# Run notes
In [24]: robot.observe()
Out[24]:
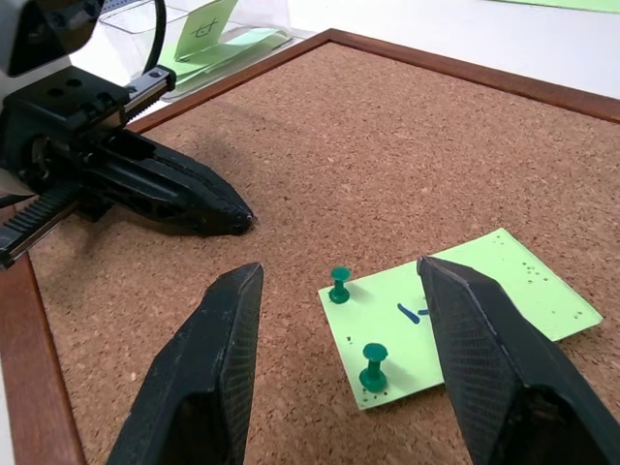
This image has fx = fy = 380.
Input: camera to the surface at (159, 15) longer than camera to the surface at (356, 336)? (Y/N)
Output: Y
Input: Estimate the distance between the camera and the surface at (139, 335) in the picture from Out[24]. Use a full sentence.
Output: The surface at (139, 335) in the picture from Out[24] lies at roughly 144 mm from the camera.
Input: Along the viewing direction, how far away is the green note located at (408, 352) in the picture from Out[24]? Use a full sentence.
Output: Relative to the camera, the green note located at (408, 352) in the picture from Out[24] sits at a depth of 123 mm.
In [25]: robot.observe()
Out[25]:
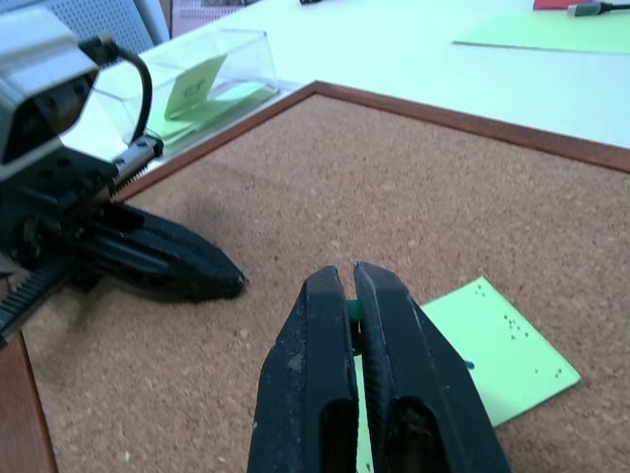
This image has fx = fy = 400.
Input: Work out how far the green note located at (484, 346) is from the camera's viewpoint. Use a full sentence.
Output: The distance from the camera to the green note located at (484, 346) is 140 mm.
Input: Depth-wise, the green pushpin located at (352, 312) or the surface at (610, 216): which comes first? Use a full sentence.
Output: Comparing how far the green pushpin located at (352, 312) and the surface at (610, 216) are from the camera, the nearer is the green pushpin located at (352, 312).
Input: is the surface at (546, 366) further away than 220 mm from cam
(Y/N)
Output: N
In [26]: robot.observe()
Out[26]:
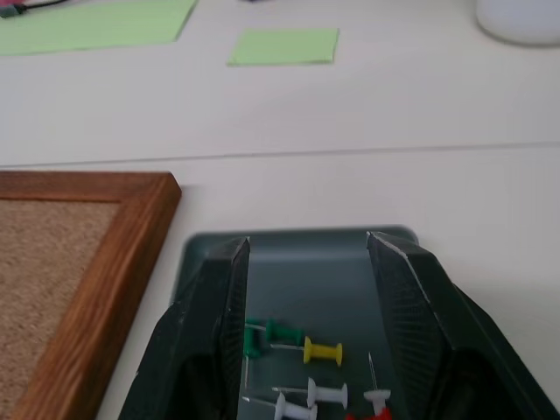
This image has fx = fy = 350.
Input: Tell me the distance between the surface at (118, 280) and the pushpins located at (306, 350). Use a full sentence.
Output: A straight line from the surface at (118, 280) to the pushpins located at (306, 350) would be 79 mm long.
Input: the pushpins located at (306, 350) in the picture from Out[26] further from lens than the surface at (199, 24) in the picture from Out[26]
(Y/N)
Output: N
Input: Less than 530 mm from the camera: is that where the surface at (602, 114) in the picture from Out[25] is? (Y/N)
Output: Y
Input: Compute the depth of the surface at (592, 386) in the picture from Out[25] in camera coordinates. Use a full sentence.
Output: The surface at (592, 386) in the picture from Out[25] sits 124 mm from the camera.
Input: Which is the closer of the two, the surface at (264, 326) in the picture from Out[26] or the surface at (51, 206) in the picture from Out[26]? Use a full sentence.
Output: Between the surface at (51, 206) in the picture from Out[26] and the surface at (264, 326) in the picture from Out[26], the nearer to the camera turns out to be the surface at (264, 326) in the picture from Out[26].
